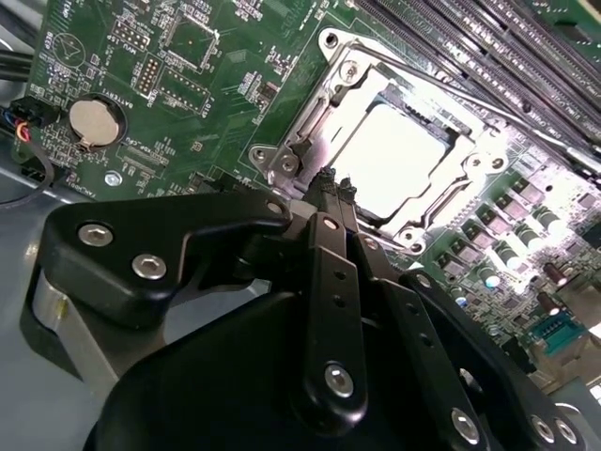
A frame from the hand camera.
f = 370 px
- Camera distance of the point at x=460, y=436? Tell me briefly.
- Roughly 6.2 centimetres.
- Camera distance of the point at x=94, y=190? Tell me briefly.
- Roughly 17.7 centimetres.
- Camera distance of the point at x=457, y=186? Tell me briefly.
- Roughly 17.2 centimetres.
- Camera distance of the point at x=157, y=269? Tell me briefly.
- Roughly 7.3 centimetres.
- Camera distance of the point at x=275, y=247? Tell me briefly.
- Roughly 10.9 centimetres.
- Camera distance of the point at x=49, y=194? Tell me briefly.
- Roughly 16.8 centimetres.
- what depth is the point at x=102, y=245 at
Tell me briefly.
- 7.2 centimetres from the camera.
